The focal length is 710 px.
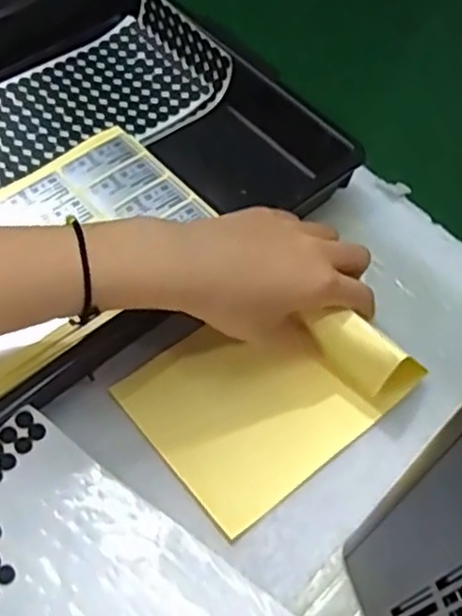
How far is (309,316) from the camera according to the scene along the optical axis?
17.13 inches

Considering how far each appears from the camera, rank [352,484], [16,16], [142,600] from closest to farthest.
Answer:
[142,600] → [352,484] → [16,16]

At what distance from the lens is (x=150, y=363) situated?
451 millimetres

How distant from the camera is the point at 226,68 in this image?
55.6 centimetres

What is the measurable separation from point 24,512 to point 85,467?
41 millimetres

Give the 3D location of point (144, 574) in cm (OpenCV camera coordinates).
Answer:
(-4.7, 14.4, 38.0)

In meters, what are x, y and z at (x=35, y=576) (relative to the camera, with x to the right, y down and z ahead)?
(-0.105, 0.144, 0.374)

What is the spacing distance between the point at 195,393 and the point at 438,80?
1.388 metres

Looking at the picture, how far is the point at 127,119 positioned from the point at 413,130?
123.7 centimetres

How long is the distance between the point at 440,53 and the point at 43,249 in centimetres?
146.3

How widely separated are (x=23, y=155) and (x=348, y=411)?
0.974 ft

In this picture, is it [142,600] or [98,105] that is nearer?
[142,600]

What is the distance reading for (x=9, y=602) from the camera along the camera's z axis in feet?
1.206

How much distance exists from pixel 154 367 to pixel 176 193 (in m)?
0.123

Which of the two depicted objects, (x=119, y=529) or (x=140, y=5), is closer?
(x=119, y=529)

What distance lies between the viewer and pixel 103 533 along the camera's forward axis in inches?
15.38

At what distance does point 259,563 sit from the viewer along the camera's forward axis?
1.288ft

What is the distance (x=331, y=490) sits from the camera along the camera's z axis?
41.9 centimetres

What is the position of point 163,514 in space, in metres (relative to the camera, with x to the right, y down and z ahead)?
(-0.039, 0.118, 0.402)

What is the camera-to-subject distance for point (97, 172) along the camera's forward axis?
1.616 feet

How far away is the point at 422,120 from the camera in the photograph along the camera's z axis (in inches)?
64.99

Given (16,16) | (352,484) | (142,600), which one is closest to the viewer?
(142,600)
